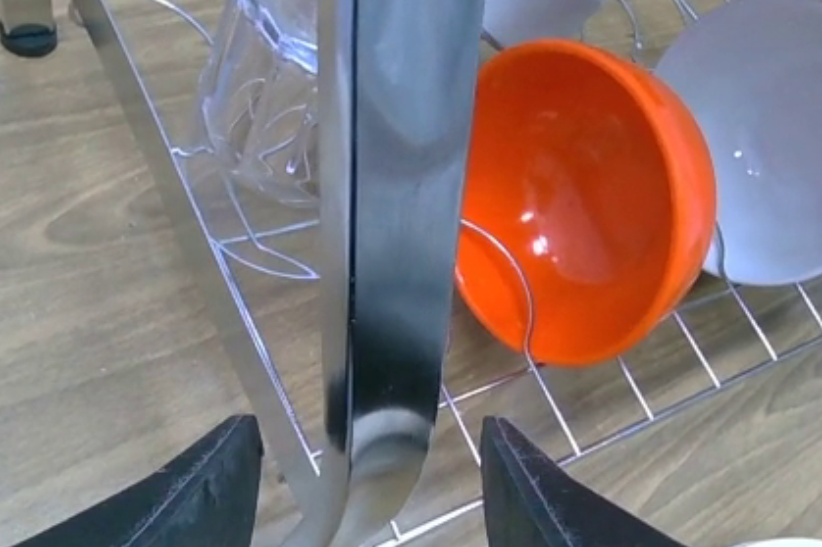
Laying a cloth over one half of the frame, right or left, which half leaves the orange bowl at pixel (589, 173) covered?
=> right
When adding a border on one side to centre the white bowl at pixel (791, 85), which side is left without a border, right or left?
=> left
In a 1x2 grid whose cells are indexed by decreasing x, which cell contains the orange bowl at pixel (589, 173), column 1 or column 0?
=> column 0
